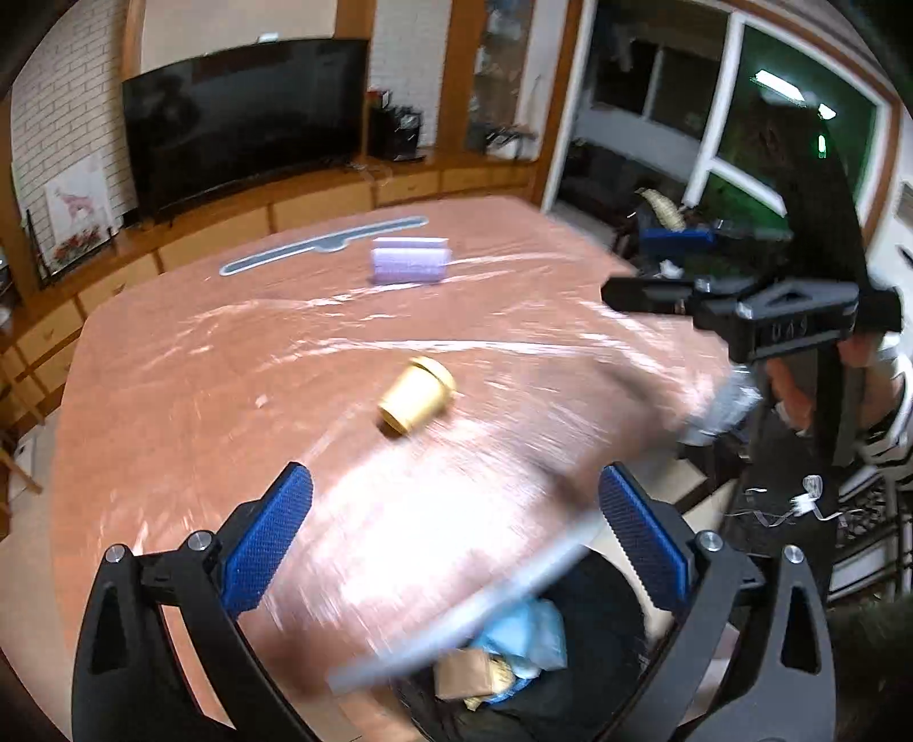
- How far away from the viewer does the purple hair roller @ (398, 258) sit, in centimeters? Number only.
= 31.2
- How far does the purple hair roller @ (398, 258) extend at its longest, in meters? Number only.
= 0.073
